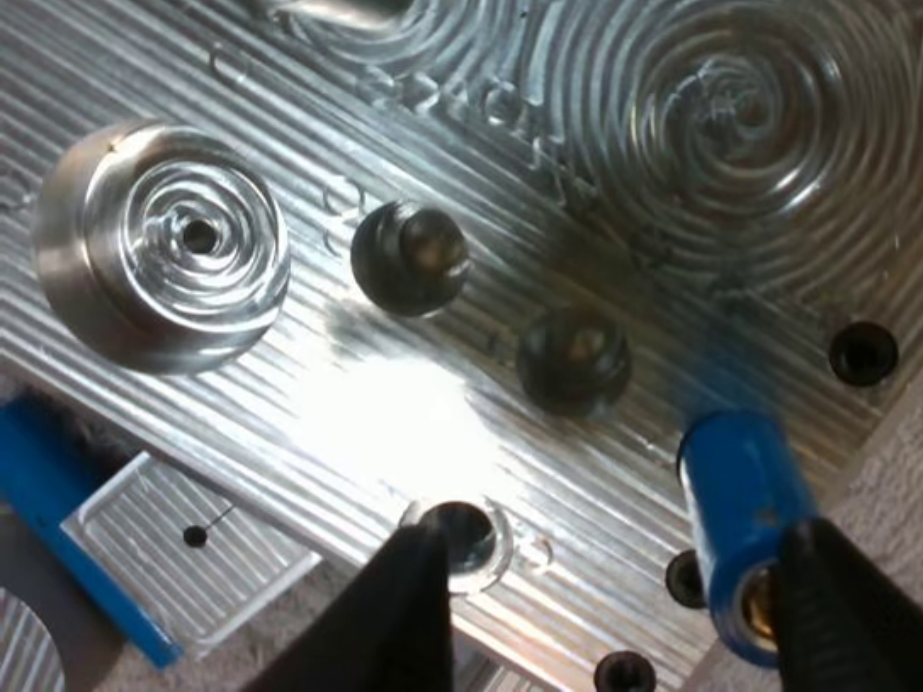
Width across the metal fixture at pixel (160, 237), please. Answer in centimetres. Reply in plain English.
The real-world width of the metal fixture at pixel (160, 237) is close to 4.1 centimetres.
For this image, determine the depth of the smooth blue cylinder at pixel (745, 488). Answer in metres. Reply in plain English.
Along the camera's viewing axis, the smooth blue cylinder at pixel (745, 488) is 0.140 metres out.
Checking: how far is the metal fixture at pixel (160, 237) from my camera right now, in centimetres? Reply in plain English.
The distance from the camera to the metal fixture at pixel (160, 237) is 16.9 centimetres.
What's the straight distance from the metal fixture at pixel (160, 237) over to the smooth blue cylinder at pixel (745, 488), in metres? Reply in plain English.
The Euclidean distance from the metal fixture at pixel (160, 237) to the smooth blue cylinder at pixel (745, 488) measures 0.101 metres.
